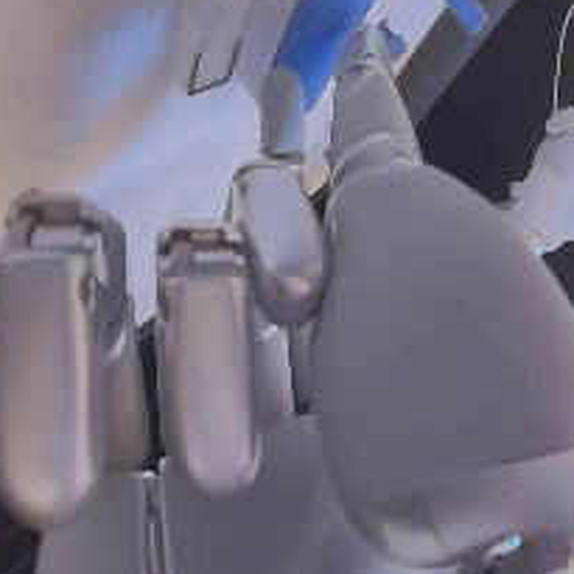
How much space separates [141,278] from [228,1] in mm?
198

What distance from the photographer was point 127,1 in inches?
3.56

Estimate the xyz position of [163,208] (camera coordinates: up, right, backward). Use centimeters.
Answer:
(3.4, -7.2, -21.3)

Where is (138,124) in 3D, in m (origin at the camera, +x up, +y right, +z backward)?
(0.049, -0.060, -0.140)

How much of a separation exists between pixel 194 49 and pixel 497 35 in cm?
72.2

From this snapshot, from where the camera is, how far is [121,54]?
0.346 ft

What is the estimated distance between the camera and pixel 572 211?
272 millimetres

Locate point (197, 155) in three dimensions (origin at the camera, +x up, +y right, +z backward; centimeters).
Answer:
(5.4, -4.8, -19.2)

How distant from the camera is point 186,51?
0.116 m

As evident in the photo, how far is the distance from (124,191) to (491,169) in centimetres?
82.9

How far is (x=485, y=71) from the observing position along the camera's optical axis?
64.7cm

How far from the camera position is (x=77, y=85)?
10.2 centimetres

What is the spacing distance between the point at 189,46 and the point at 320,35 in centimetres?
4.6

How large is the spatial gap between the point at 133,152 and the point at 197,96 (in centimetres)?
3.4

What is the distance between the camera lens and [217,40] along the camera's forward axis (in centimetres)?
11.4

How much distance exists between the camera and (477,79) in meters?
0.669

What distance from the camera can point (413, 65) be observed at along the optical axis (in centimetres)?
37.1

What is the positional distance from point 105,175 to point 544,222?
338 mm
